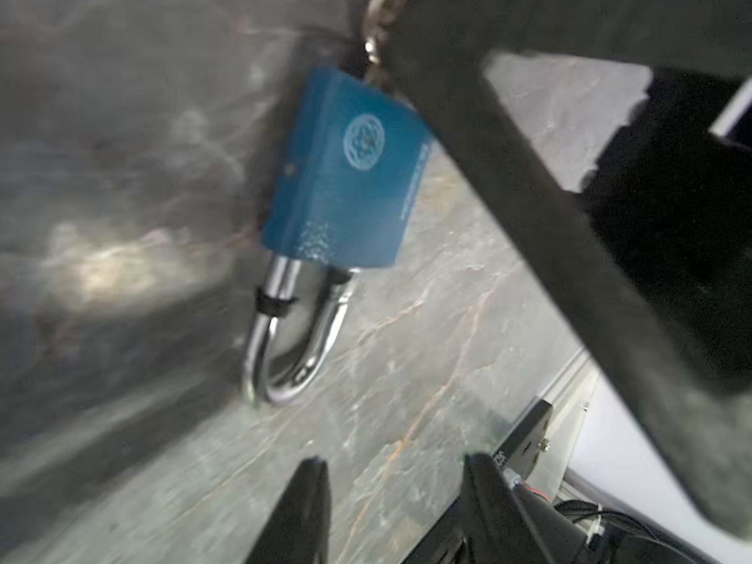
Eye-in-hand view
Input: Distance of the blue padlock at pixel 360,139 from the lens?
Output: 3.6 inches
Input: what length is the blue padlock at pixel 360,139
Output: 3.0 inches
